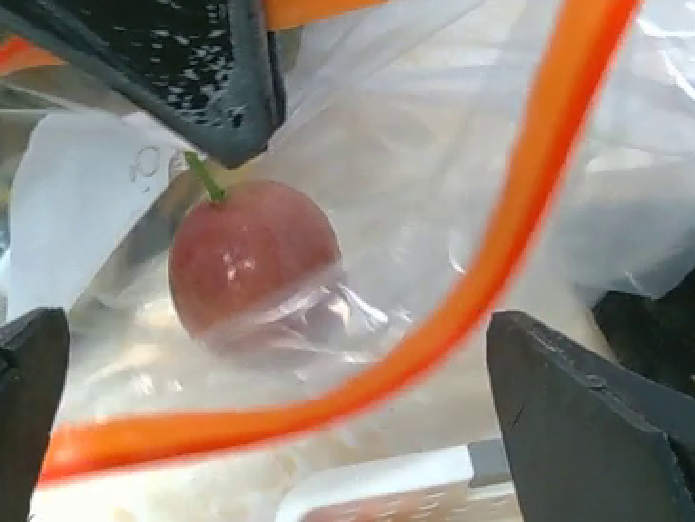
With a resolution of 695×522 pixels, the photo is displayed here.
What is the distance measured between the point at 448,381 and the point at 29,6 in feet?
0.87

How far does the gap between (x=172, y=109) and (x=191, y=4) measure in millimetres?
19

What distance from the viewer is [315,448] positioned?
0.32m

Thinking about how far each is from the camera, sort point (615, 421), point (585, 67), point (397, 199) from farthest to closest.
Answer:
point (397, 199)
point (585, 67)
point (615, 421)

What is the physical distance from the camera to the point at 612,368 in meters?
0.11

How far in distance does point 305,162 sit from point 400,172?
5.0 centimetres

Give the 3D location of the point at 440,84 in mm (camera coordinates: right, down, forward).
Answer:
(51, -98, 414)

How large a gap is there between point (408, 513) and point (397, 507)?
0.01 metres

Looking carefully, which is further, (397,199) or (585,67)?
(397,199)

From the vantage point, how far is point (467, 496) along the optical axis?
0.862 ft

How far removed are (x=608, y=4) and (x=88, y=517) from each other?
27.8 centimetres

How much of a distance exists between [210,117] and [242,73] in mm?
10

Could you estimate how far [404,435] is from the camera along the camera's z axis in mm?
328

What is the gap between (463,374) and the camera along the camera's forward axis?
0.34 m

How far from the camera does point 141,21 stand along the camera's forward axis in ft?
0.37

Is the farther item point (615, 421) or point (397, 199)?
point (397, 199)

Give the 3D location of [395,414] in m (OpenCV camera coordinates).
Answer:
(0.020, 0.067, 0.332)

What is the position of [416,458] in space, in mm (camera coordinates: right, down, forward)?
(21, 62, 241)

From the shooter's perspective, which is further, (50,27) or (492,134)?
(492,134)

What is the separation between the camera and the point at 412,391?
1.106ft

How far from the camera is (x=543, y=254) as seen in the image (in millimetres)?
368

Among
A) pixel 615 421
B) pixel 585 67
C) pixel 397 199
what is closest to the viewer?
pixel 615 421

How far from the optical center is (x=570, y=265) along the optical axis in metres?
0.35
